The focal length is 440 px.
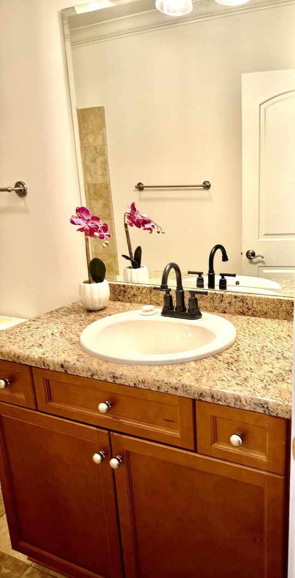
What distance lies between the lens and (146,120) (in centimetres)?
155

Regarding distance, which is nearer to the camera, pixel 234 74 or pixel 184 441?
pixel 184 441

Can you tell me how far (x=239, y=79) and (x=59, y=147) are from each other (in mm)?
722

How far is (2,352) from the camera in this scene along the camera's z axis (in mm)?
1326

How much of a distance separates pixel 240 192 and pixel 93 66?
74cm

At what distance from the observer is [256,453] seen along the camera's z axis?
0.98 meters

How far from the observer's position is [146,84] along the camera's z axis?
1529mm

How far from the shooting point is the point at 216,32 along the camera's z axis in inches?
54.0

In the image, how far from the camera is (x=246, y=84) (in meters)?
1.36

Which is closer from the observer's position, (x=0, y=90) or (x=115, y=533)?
(x=115, y=533)

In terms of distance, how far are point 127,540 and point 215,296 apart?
31.2 inches

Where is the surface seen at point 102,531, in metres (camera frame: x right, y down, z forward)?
(-0.14, 0.72, 1.32)

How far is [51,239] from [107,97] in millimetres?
593

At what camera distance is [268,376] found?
102cm

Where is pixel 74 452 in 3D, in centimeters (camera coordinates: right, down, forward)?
(-21, 48, 129)

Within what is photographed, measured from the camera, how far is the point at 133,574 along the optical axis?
129cm

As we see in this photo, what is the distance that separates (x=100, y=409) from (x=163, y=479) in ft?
0.78

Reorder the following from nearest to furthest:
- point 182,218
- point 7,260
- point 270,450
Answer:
point 270,450 → point 182,218 → point 7,260

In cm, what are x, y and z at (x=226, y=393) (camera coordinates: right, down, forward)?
(17, 23, 96)

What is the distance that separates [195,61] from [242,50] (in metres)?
0.16

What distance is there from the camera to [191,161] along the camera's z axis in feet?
4.91

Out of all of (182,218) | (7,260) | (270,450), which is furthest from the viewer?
(7,260)

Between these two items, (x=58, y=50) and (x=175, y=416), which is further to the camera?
(x=58, y=50)
